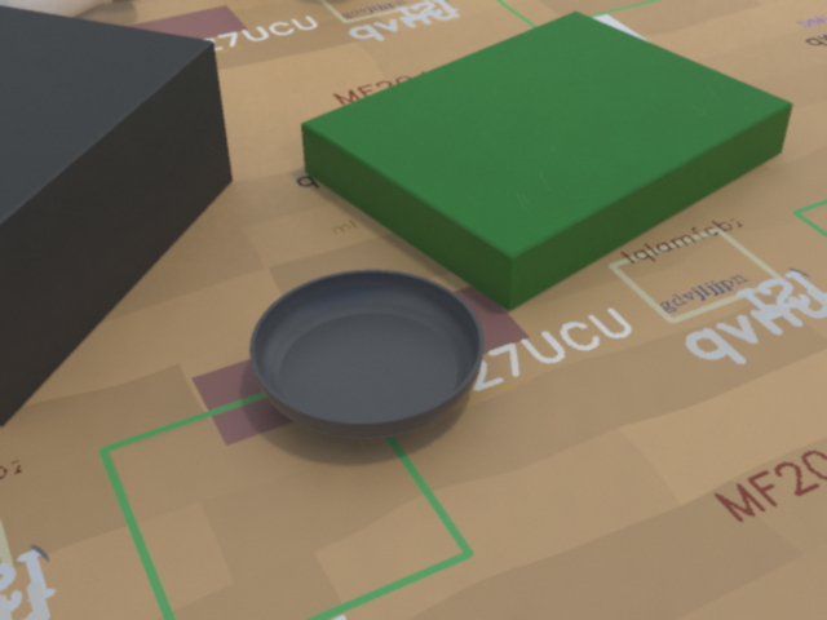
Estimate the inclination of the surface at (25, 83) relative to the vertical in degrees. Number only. 90
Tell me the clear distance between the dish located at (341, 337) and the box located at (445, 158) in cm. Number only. 2
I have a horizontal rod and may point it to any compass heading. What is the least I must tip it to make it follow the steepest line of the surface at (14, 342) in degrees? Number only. 90
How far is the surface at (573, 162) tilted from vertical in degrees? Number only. 90
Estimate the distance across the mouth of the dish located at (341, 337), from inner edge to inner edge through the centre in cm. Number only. 7
